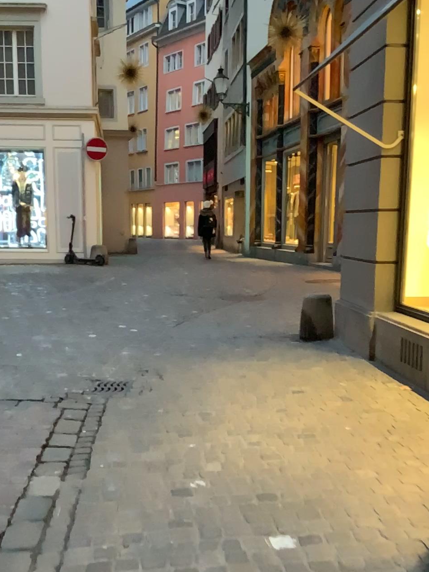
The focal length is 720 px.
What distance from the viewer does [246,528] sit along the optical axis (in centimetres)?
272

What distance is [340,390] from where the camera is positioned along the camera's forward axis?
4.73 metres

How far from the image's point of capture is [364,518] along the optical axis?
110 inches

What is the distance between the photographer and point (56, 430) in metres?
3.95

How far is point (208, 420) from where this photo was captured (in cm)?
412

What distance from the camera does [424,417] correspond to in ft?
13.6

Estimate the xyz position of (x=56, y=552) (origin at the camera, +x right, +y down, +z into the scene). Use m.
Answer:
(-0.57, 0.97, 2.55)

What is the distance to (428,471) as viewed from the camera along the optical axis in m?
3.30

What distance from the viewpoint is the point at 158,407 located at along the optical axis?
4.41m

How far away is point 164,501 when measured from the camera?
299cm
